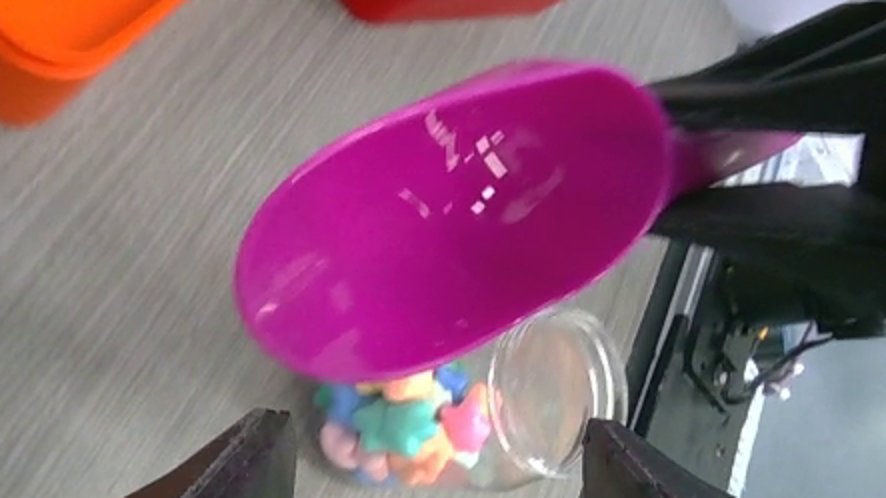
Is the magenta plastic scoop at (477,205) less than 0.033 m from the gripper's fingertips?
Nope.
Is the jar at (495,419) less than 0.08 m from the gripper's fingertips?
Nope.
